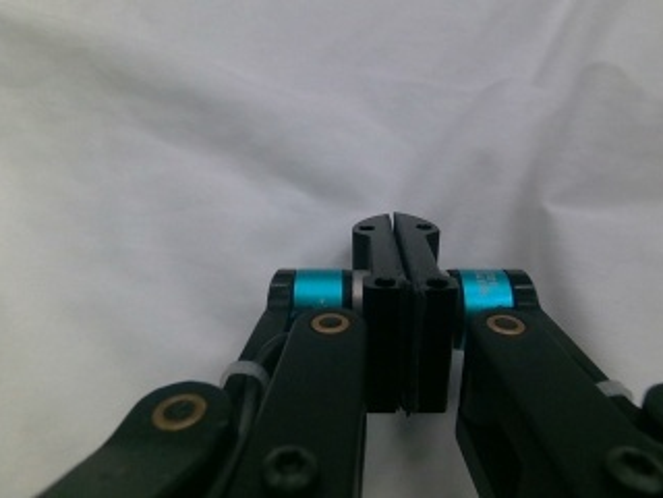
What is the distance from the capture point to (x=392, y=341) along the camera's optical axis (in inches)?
3.15

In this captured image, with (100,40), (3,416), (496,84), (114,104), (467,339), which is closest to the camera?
(467,339)

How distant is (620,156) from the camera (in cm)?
12.0

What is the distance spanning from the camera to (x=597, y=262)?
106 mm

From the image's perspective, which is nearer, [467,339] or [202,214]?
[467,339]

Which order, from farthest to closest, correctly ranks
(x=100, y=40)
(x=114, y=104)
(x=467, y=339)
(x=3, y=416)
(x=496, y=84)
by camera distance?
(x=100, y=40) → (x=114, y=104) → (x=496, y=84) → (x=3, y=416) → (x=467, y=339)

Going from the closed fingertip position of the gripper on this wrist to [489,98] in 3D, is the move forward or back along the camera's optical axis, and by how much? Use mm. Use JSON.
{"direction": "forward", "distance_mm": 26}

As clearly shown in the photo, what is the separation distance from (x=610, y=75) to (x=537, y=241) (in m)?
0.07

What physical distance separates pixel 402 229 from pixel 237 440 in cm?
5.6

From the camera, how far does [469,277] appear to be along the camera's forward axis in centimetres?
8.4

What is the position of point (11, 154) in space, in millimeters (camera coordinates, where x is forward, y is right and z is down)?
(157, -109, -32)

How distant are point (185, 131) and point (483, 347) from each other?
4.76 inches

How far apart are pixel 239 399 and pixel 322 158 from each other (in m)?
0.09

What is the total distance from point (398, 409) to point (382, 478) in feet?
0.07

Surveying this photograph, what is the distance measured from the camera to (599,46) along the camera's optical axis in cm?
14.1

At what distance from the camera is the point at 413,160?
0.426ft

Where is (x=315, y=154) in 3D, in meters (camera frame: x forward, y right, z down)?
(0.137, -0.005, -0.029)

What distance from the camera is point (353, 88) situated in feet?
0.49

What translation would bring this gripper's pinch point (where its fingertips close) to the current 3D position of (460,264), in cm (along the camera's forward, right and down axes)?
(0.0, 1.7, 0.2)

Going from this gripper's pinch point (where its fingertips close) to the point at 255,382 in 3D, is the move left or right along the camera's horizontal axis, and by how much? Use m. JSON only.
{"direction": "left", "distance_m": 0.026}

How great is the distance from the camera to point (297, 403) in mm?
57

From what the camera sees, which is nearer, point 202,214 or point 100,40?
point 202,214

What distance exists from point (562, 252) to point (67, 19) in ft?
0.69

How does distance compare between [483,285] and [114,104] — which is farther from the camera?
[114,104]

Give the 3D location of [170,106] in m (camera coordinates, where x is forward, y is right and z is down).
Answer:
(0.157, -0.055, -0.049)

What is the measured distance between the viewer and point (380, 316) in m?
0.08

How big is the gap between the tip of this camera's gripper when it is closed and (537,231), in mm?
38
